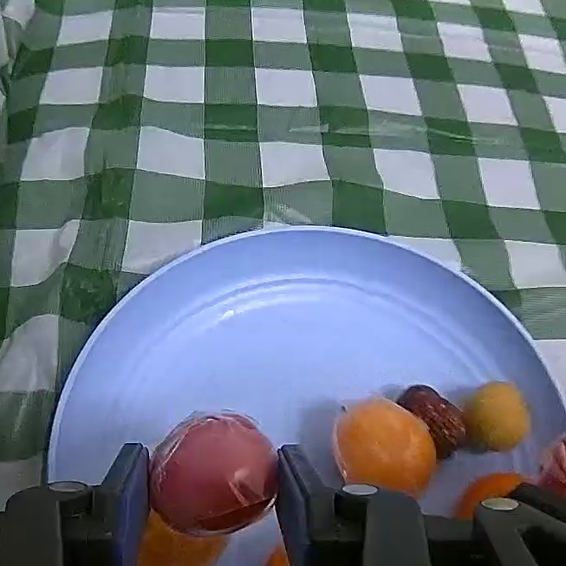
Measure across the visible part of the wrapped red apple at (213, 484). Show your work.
Physical size ≈ 2.8 cm
Endpoints: (213, 413), (213, 535)
Size in the image = 535 - 413 = 122 px
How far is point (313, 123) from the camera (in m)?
0.334
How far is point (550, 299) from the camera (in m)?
0.283
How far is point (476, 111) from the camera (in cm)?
34.7
